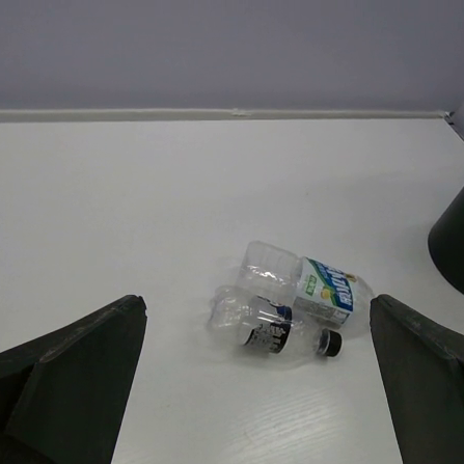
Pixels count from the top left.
Operator: Is the bottle at x=246, y=321 less than 3 cm wide? Write 1 for yes and 0 for no.
Robot: 0
Operator: For the black cap at x=334, y=347 to end up horizontally centred in the image, which way sideways does it need to move?
Robot: left
Operator: From the camera's view, to reach the black cap at x=334, y=347, which way must the bottle at x=246, y=321 travel horizontally?
Robot: right
